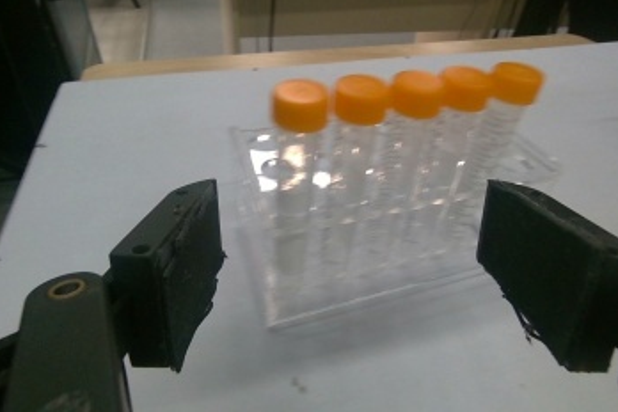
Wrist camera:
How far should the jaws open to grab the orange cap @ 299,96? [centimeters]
1.9 cm
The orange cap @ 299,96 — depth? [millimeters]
130 mm
